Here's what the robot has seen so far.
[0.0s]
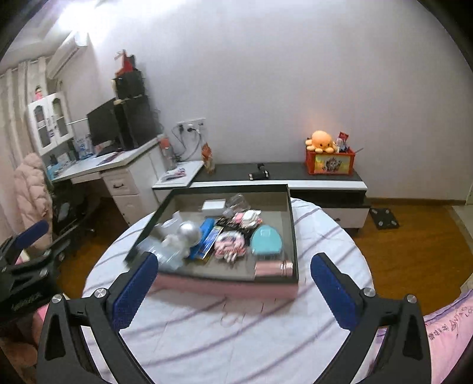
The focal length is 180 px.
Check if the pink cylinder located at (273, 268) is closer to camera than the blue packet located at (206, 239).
yes
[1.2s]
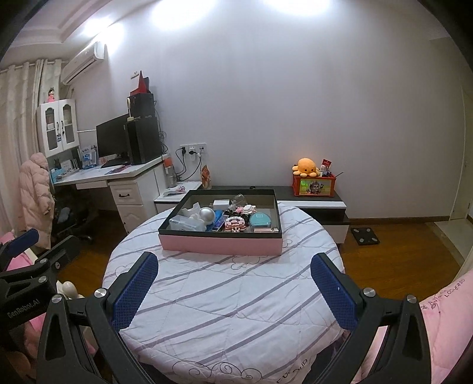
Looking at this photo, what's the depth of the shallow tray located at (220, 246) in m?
The camera is 0.378 metres from the shallow tray located at (220, 246).
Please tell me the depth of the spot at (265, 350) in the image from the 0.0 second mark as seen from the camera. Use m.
About 0.165 metres from the camera.
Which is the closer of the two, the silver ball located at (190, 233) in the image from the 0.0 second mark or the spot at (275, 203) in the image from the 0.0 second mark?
The nearer one is the silver ball located at (190, 233) in the image from the 0.0 second mark.
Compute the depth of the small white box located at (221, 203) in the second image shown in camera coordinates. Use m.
It's about 0.560 metres away.
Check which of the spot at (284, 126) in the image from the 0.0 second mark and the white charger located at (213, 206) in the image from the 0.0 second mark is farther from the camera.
the spot at (284, 126) in the image from the 0.0 second mark
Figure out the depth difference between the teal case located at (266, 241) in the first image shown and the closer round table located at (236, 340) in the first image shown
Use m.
It's 0.104 metres deeper.
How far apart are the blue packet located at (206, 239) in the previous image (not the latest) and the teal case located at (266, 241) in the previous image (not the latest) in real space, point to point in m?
About 0.112 metres.
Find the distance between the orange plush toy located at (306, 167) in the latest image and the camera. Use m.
It's about 1.262 metres away.
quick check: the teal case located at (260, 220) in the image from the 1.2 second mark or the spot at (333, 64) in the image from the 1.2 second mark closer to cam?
The teal case located at (260, 220) in the image from the 1.2 second mark is the nearer one.
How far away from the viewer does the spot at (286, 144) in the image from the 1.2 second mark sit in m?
1.424 metres from the camera.
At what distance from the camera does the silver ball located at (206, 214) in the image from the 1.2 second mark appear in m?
Looks like 0.454 metres.
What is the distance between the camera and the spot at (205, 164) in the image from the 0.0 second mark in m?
Looks like 1.301 metres.
